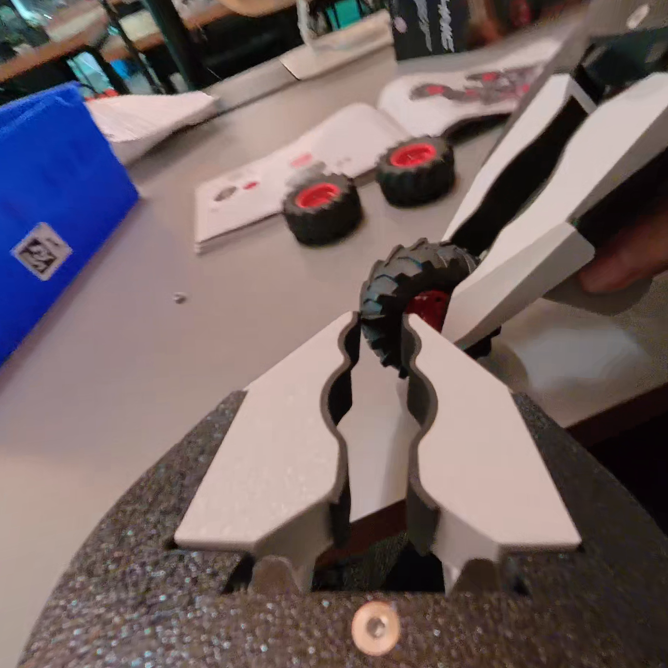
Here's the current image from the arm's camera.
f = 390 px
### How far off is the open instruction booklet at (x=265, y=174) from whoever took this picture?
Estimated at 39.0 centimeters.

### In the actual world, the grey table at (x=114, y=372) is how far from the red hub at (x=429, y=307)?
Around 21.5 centimeters, point to point.

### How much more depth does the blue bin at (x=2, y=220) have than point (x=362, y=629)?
28.2 centimeters, approximately.

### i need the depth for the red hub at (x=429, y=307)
It's about 14.5 centimeters away.

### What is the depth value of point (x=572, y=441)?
Approximately 7.7 centimeters.

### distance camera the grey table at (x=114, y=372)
It's roughly 26.8 centimeters from the lens.

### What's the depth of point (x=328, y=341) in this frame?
Approximately 11.7 centimeters.

